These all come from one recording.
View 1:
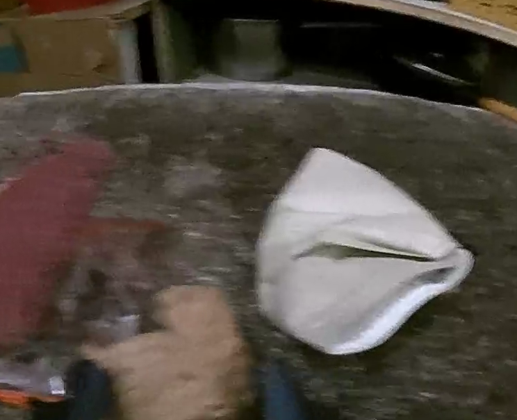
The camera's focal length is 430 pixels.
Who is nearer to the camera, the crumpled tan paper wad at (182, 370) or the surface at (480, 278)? Closer: the crumpled tan paper wad at (182, 370)
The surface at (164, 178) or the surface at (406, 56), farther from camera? The surface at (406, 56) is the more distant one.
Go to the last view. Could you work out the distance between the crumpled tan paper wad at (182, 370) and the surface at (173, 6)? It's about 68.3 centimeters.
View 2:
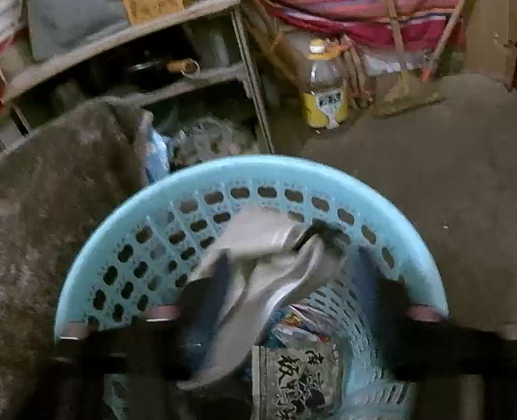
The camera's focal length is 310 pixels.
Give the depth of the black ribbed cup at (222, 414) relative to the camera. Looks like 25.3 centimeters.
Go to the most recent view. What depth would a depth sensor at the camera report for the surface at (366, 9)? Depth: 93.9 centimeters.
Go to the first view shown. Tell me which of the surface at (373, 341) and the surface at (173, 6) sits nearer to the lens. The surface at (373, 341), it seems.
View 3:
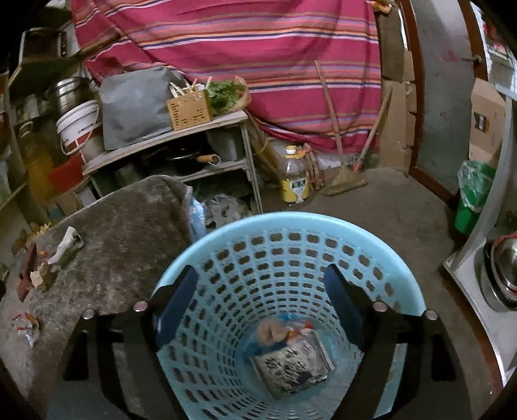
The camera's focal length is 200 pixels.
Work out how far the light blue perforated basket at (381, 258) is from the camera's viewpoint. About 17.6 centimeters.
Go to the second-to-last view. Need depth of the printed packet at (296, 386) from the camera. It's about 26.9 centimeters away.
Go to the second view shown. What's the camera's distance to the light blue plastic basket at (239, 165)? About 24.7 centimeters from the camera.
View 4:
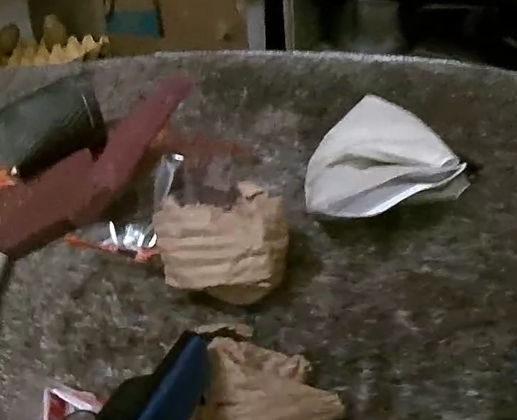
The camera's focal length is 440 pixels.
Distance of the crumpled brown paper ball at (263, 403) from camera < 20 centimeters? yes
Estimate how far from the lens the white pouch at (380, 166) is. Looks like 20.7 centimeters.
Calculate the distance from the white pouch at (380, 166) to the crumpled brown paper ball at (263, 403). I'd say 13.2 centimeters.
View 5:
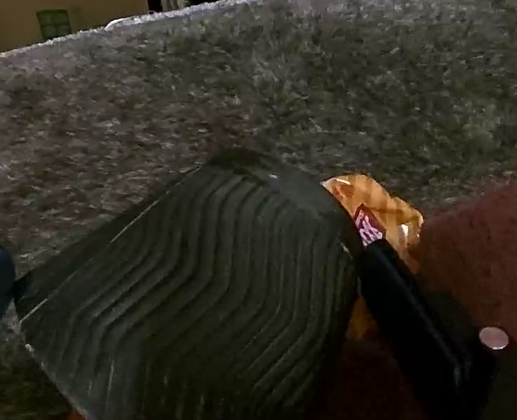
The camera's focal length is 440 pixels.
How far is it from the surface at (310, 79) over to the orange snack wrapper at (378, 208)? They're about 7.8 centimeters apart.
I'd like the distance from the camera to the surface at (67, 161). The camera is 16.8 centimeters from the surface at (67, 161).
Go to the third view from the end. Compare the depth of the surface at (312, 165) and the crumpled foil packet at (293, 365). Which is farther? The surface at (312, 165) is further away.
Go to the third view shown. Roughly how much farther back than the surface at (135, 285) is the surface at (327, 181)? Around 102.2 centimeters, I think.
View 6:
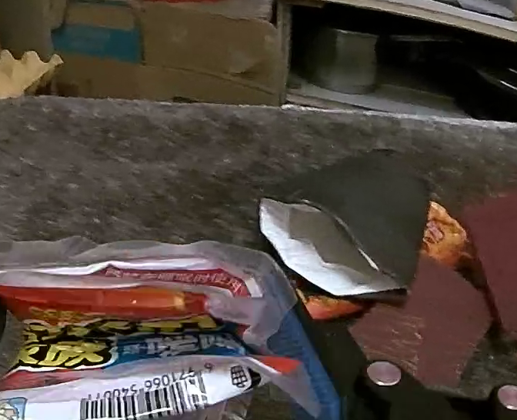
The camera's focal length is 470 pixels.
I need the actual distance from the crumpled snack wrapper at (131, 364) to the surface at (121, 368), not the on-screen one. 0.2 centimeters or so.
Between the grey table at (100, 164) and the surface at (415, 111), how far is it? Approximately 70.3 centimeters.
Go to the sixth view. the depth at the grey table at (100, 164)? Roughly 30.8 centimeters from the viewpoint.
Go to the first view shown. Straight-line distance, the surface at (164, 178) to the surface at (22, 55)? Approximately 53.5 centimeters.
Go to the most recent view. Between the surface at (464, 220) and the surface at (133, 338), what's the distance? Straight line: 22.7 centimeters.
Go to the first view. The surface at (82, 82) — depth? Looks like 58.5 centimeters.
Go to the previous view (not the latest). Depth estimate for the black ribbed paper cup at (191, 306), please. That's 9.1 centimeters.
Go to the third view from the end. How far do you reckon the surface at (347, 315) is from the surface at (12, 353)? Best guess: 15.9 centimeters.
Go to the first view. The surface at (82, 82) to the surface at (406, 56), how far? roughly 51.8 centimeters
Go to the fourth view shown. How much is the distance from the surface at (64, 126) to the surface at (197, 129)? I'd say 9.6 centimeters.
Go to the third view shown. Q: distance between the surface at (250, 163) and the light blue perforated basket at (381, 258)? Roughly 66.5 centimeters in a straight line.
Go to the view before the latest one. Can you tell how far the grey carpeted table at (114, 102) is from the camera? I'd say 18.5 centimeters.
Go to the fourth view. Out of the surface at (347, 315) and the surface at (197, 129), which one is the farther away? The surface at (197, 129), it's more distant.
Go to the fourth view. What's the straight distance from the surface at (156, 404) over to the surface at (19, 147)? Close to 22.7 centimeters.
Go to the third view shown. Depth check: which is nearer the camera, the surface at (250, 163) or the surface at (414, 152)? The surface at (250, 163), I think.
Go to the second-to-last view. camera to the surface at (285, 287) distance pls Its depth is about 9.7 centimeters.
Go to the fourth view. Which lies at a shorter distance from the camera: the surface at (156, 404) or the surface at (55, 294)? The surface at (156, 404) is nearer.
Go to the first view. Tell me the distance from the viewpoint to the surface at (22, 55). Approximately 58.9 centimeters.
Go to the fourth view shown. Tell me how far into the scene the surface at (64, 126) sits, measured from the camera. About 26.5 centimeters.
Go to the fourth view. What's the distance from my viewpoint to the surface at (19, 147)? Roughly 25.2 centimeters.
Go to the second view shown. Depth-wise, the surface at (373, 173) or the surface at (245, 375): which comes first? The surface at (245, 375) sits closer.
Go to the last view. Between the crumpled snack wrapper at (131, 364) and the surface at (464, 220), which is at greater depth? Probably the surface at (464, 220).
